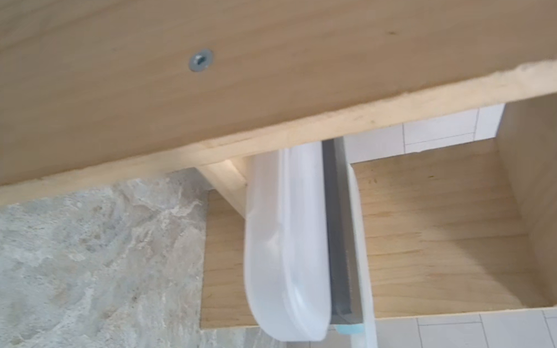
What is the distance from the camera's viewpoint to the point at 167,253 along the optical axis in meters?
0.44

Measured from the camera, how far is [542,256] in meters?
0.38

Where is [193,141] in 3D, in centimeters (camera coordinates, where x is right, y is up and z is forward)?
(-2.9, 1.0, 12.4)

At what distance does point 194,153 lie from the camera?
0.13 meters

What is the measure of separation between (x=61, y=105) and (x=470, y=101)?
0.15 m

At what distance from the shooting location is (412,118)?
113 mm

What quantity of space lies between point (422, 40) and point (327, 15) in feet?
0.11

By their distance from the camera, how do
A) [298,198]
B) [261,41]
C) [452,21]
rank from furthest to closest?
[298,198] → [261,41] → [452,21]

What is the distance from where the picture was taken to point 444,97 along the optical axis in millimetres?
106

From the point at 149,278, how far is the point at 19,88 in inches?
10.76

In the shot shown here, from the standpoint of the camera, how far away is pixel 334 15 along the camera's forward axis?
4.94 inches

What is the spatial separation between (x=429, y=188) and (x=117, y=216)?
36.7cm

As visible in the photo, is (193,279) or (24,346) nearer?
(24,346)

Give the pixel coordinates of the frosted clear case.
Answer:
[287,249]

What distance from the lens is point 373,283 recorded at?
1.478 feet

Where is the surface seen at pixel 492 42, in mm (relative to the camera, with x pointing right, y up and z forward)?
(58, 33, 102)

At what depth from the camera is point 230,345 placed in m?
0.56

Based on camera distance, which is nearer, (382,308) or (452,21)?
(452,21)
